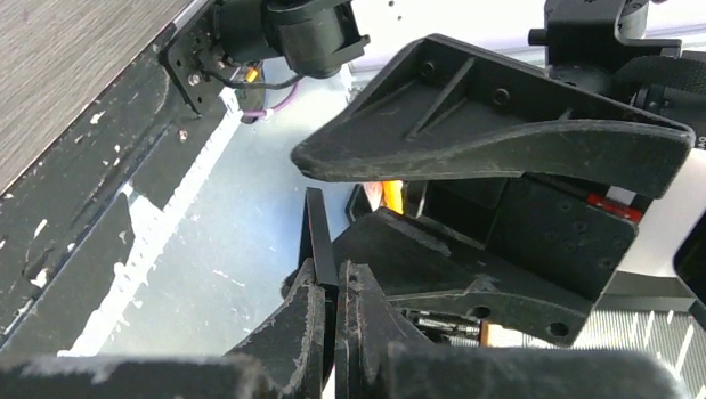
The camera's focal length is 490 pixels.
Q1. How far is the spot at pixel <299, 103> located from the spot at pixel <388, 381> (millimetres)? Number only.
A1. 670

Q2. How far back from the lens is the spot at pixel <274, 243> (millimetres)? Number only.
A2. 613

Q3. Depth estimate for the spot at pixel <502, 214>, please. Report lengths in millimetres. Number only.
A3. 206

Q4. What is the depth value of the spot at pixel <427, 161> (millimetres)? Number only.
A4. 148

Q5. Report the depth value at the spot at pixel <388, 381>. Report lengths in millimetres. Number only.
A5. 38

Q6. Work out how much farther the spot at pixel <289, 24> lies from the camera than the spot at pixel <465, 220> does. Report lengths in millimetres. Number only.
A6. 219

